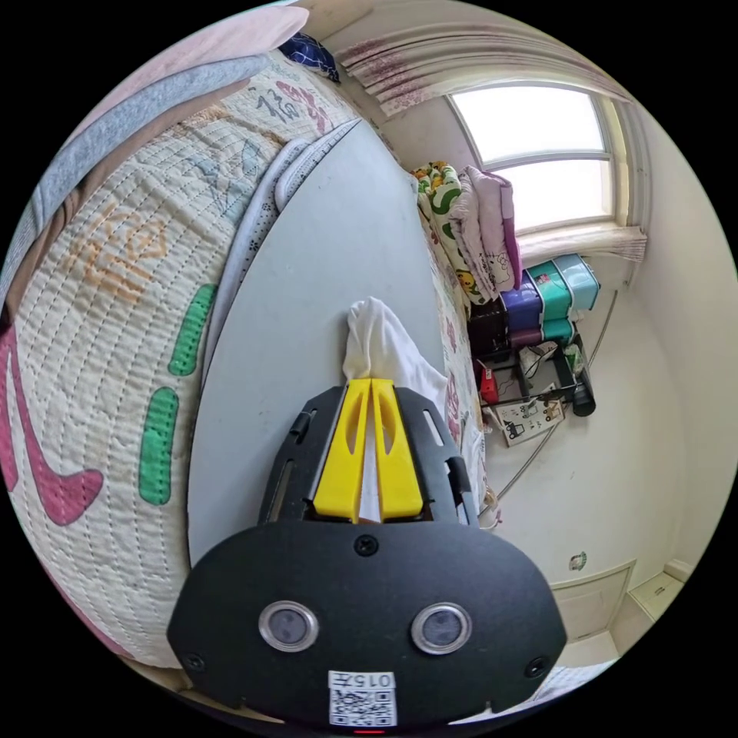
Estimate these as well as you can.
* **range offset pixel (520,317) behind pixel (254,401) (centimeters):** 155.6
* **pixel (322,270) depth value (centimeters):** 18.4
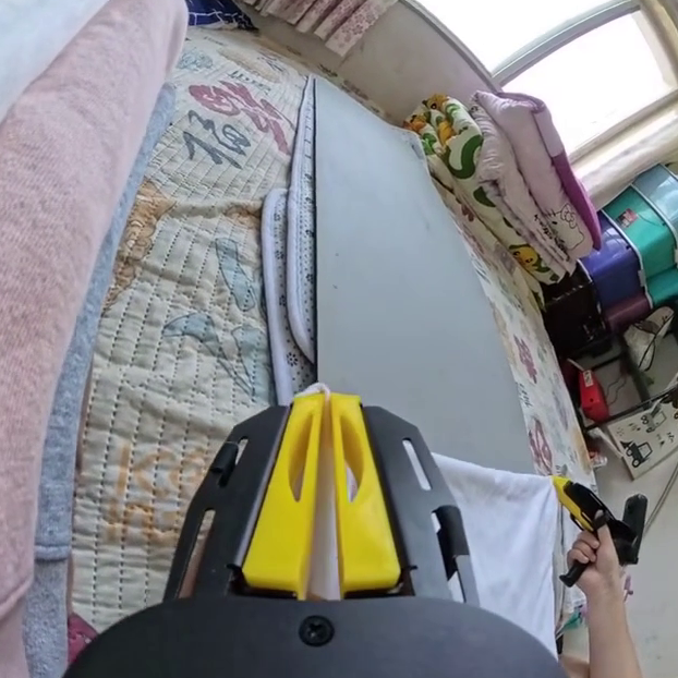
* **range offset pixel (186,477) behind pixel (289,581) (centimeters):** 10.0
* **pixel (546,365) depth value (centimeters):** 95.5
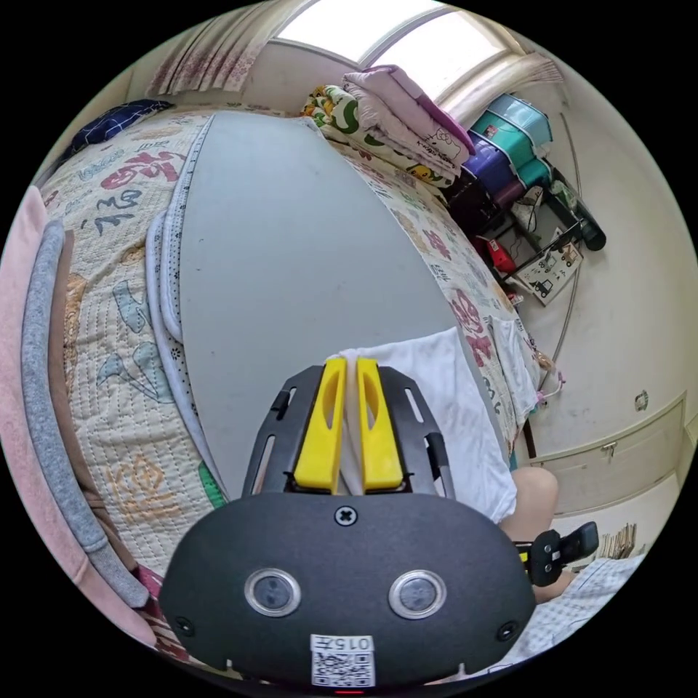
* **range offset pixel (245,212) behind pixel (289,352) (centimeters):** 3.2
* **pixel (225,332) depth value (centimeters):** 16.7
